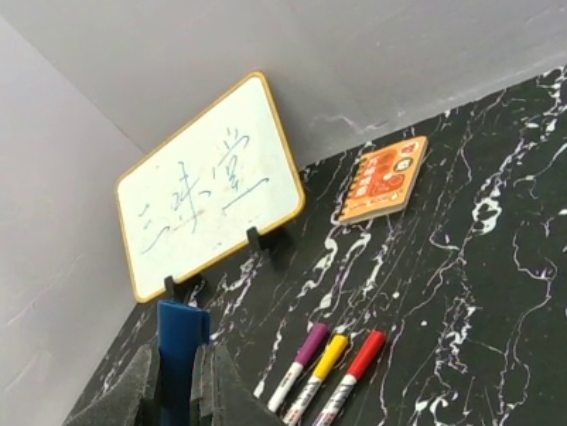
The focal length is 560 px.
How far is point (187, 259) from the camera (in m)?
0.743
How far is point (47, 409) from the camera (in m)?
0.816
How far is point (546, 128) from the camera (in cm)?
46.9
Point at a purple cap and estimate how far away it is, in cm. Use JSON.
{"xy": [317, 337], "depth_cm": 49.6}
